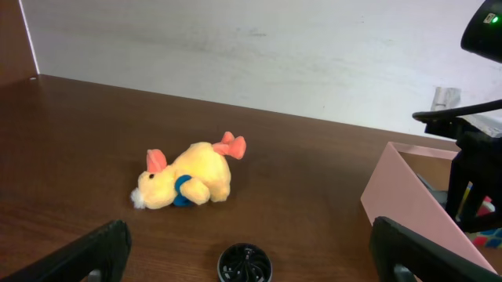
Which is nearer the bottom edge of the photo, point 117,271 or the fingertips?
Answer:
Point 117,271 is nearer the bottom of the photo than the fingertips.
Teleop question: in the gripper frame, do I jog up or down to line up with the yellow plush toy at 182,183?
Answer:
The gripper should go down.
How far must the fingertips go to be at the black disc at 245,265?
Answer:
Estimated at 15.8 cm.
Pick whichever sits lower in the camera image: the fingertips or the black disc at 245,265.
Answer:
In the camera image, the black disc at 245,265 appears lower than the fingertips.
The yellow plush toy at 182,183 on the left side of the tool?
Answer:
Yes.
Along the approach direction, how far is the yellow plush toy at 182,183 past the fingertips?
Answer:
Roughly 17.0 cm ahead of the tips.
